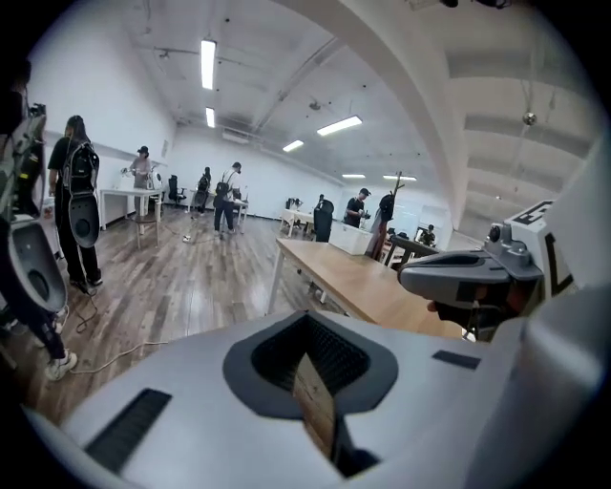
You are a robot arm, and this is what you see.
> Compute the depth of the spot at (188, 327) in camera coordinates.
About 0.84 m.
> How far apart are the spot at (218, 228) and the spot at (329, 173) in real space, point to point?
Straight line: 5.32 m.
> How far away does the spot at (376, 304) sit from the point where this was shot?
Depth: 0.54 m.
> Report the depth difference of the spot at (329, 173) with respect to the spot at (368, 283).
The spot at (329, 173) sits 5.45 m further back.
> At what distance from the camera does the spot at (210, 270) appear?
It's 1.65 m away.
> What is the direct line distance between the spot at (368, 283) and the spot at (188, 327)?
I'd say 1.34 m.
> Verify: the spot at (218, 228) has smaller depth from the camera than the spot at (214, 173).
Yes.
